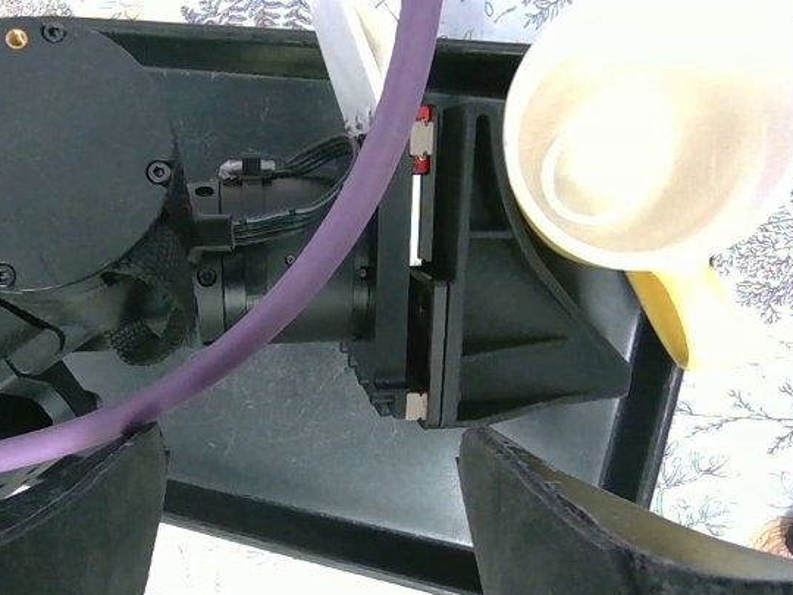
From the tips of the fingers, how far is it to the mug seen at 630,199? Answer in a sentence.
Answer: The distance separating the mug seen at 630,199 from the fingertips is 0.117 m.
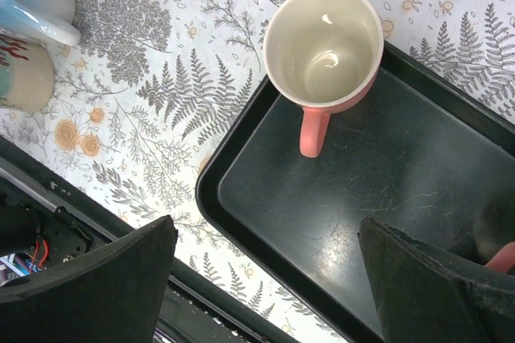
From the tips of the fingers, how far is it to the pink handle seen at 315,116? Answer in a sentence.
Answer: The distance separating the pink handle seen at 315,116 from the fingertips is 0.115 m.
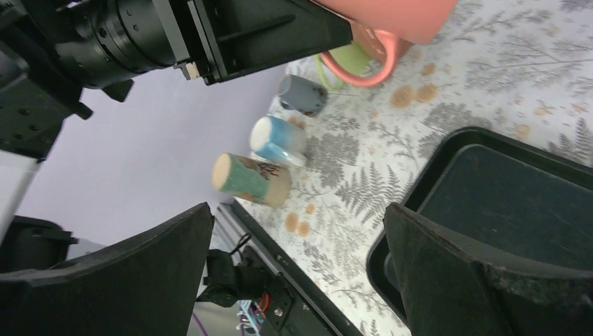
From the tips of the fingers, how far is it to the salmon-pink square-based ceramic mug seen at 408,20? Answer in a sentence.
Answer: The distance separating the salmon-pink square-based ceramic mug seen at 408,20 from the fingertips is 0.114 m.
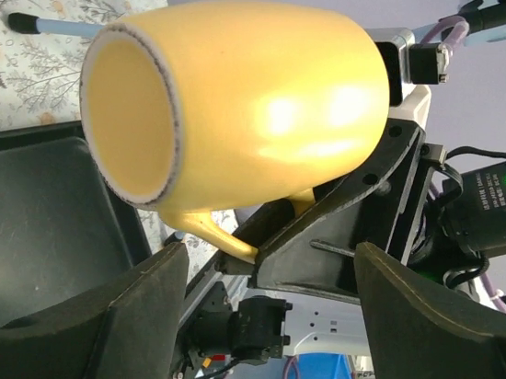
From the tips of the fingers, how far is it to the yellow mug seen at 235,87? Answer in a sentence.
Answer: The distance separating the yellow mug seen at 235,87 from the fingertips is 0.062 m.
